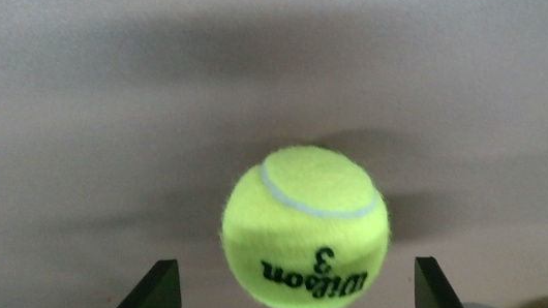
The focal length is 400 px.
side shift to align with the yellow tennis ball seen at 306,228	Right by 4 mm
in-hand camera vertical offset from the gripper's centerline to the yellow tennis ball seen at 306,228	Up by 24 mm
